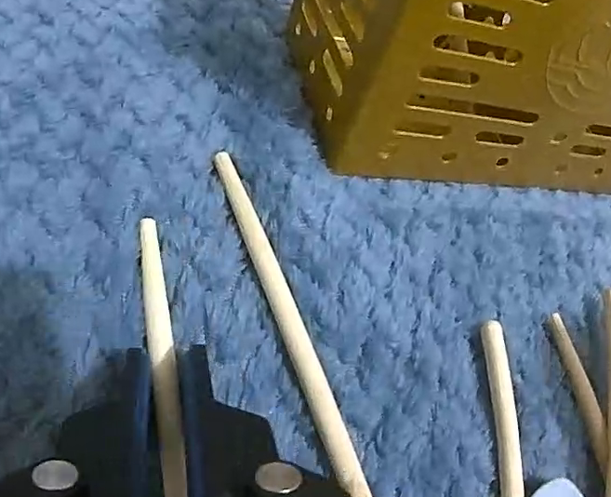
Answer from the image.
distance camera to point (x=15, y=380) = 0.114 m
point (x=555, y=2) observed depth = 0.132 m
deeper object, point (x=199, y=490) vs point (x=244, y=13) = point (x=244, y=13)
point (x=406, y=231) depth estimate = 0.170 m
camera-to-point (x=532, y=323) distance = 0.166 m
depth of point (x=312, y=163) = 0.174 m
